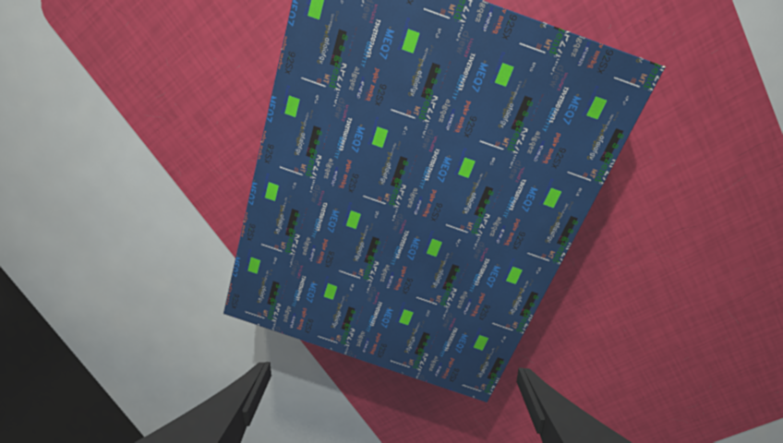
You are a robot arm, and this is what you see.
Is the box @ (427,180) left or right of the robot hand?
Right, that's it.
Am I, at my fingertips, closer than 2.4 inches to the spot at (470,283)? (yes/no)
No
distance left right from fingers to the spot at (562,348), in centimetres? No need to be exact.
14 centimetres right, roughly.
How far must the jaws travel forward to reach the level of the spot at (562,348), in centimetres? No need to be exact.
14 centimetres or so.
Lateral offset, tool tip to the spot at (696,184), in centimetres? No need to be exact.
I'd say 21 centimetres right.
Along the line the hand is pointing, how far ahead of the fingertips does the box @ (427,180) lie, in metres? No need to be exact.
It's 0.09 metres.
